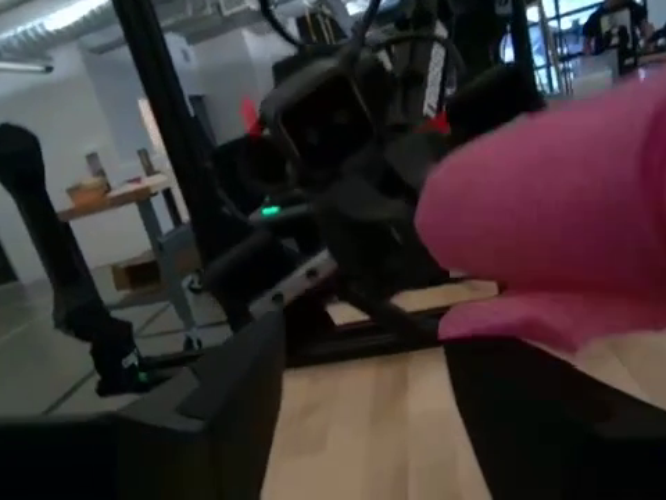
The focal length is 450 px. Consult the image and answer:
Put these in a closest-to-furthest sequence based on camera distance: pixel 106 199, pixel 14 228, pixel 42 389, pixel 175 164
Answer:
pixel 175 164
pixel 106 199
pixel 42 389
pixel 14 228

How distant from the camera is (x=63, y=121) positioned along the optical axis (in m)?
4.955

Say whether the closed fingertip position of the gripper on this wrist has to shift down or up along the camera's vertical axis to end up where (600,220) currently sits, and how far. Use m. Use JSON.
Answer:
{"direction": "up", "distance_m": 0.024}

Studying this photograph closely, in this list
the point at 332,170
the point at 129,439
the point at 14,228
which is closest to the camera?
the point at 129,439

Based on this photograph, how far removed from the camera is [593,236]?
3.05 inches

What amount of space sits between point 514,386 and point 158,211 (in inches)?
106.19

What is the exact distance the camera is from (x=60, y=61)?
190.88 inches

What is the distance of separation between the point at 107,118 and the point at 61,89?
573mm

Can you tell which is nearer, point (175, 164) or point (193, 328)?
point (175, 164)

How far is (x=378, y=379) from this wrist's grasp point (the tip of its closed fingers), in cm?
46.1

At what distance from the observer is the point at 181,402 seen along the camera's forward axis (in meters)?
0.062

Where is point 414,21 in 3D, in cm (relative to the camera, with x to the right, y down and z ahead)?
(7.1, -20.1, 39.8)

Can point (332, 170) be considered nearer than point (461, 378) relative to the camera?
No

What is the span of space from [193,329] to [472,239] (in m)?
2.880

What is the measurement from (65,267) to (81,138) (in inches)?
204.45

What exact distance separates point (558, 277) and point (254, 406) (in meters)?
0.064

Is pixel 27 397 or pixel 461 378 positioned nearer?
pixel 461 378

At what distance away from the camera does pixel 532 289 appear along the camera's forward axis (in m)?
0.101

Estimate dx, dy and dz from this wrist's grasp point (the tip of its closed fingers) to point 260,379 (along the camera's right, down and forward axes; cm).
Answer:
(-2.1, 0.5, -2.7)

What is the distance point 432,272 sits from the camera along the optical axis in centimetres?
18.6

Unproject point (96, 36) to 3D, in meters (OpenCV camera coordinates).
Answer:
(-2.611, -2.348, 4.856)

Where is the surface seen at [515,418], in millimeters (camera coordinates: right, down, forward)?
(30, 28, 74)

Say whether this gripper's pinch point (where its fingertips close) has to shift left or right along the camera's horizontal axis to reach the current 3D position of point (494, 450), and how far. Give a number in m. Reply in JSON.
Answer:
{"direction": "right", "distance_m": 0.022}

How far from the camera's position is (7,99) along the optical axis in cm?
485.4

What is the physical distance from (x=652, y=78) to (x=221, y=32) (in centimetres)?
561.4

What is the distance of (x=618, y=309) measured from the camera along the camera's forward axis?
80 millimetres

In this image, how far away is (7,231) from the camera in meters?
4.889
